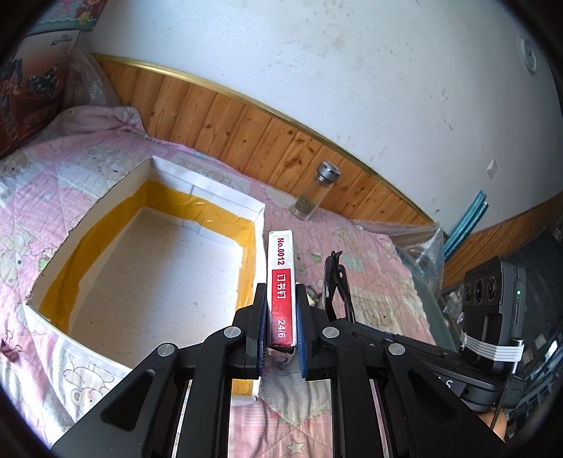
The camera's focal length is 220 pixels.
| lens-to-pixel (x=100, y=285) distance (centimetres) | 22.8 |
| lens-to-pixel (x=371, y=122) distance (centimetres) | 60.6 |
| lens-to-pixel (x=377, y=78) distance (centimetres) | 50.3 |
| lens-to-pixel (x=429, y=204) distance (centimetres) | 84.5 |
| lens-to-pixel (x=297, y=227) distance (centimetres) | 61.9 |
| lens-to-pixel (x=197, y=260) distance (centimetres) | 36.3 |
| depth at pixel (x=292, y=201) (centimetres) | 71.9 |
